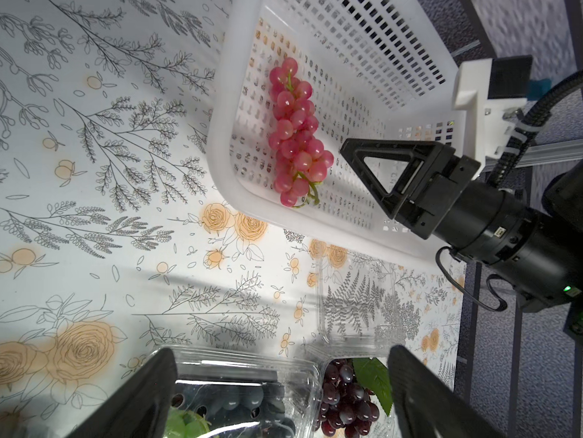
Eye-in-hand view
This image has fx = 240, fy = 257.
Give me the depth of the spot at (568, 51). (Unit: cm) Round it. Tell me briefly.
41 cm.
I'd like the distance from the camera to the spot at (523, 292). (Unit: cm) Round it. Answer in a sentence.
That's 21 cm.
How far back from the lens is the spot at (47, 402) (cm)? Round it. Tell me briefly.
About 17 cm from the camera.
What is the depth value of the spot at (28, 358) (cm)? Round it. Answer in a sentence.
It's 16 cm away.
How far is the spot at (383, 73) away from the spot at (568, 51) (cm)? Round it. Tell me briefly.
Best guess: 33 cm.
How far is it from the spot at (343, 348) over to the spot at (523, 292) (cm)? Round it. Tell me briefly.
Straight line: 23 cm.
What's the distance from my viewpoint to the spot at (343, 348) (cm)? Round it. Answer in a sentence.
It's 37 cm away.
